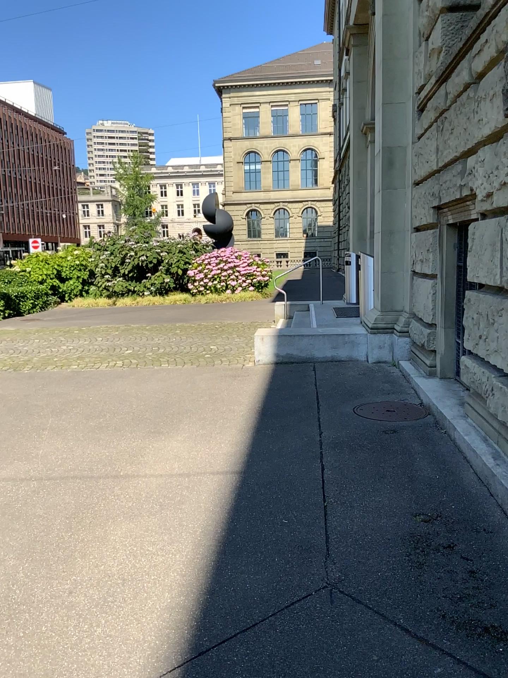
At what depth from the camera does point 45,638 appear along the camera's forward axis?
88.8 inches

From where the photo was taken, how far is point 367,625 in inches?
89.1

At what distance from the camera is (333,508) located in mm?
3266

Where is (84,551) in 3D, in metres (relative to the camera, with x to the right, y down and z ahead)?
(-0.87, 1.13, 2.90)

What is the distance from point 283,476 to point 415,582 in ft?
4.46

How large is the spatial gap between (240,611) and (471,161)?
347cm

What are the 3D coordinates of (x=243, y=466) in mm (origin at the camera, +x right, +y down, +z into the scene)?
(-67, 955, 4000)

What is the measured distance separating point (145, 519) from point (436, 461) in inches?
77.9

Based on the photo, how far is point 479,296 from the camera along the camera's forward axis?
13.4 ft

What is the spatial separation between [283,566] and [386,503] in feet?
2.85

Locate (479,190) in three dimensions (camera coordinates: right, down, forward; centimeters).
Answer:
(160, -100, 400)

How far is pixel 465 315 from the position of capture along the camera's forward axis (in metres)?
4.32

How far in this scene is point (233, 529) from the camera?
308cm

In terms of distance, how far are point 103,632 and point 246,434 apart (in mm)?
2489

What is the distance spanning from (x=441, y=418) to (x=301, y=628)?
2.64 m

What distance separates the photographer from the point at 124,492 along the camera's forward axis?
3.61m

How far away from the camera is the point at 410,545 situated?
2.83 m

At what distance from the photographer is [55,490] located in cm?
369
